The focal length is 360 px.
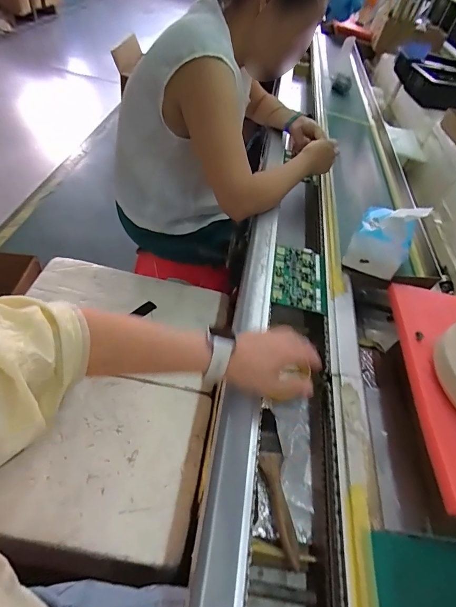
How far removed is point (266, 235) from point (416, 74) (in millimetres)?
1129

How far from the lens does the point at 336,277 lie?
656 mm

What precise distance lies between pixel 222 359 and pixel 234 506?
15.3cm

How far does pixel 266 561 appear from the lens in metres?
0.431

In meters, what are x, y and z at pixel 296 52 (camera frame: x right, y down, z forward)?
(0.164, -0.600, 0.865)

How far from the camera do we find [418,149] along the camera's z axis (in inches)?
45.90

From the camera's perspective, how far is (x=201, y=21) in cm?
67.6

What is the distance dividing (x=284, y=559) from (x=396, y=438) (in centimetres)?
25.5

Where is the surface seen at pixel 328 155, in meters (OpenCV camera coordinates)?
(0.224, -0.330, 0.806)

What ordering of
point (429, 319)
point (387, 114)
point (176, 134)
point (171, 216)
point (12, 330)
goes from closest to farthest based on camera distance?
point (12, 330) → point (429, 319) → point (176, 134) → point (171, 216) → point (387, 114)

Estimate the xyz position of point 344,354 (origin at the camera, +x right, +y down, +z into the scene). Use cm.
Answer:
(17.7, 7.8, 54.9)

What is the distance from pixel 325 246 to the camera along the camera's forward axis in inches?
28.00

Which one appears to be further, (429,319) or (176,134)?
(176,134)

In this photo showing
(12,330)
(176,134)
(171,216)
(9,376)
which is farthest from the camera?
(171,216)

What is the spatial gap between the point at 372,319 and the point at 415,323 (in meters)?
0.220

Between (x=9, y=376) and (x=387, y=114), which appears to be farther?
(x=387, y=114)

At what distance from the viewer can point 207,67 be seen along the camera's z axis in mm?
652

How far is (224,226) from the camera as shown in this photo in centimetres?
92.2

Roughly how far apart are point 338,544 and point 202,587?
5.80 inches

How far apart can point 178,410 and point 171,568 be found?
24.2 cm

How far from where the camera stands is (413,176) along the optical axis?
123.8 centimetres

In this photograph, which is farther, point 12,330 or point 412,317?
point 412,317

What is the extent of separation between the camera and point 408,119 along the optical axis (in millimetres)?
1524
